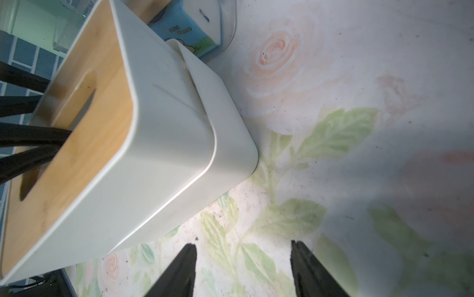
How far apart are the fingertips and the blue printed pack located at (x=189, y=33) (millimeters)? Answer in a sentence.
The gap between the jaw tips and the blue printed pack located at (x=189, y=33) is about 189 millimeters.
